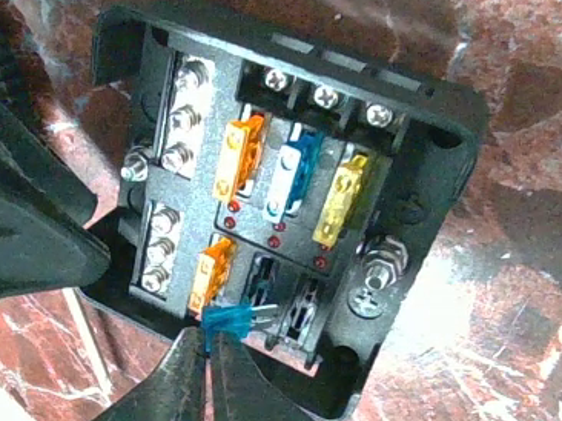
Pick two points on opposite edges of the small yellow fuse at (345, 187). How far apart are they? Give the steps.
Real span ~ 2.1 cm
Opposite edges: (324, 245), (358, 154)
Span in the image = sqrt((358 - 324)**2 + (245 - 154)**2) = 97 px
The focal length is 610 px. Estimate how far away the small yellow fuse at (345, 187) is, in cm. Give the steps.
Distance from the camera = focal length * real span / span in the image = 610 * 2.1 / 97 = 13.2 cm
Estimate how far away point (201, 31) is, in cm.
12.6
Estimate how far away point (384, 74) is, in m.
0.13
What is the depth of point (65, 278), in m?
0.16
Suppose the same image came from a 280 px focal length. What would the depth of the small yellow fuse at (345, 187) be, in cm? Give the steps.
Distance from the camera = focal length * real span / span in the image = 280 * 2.1 / 97 = 6.1 cm
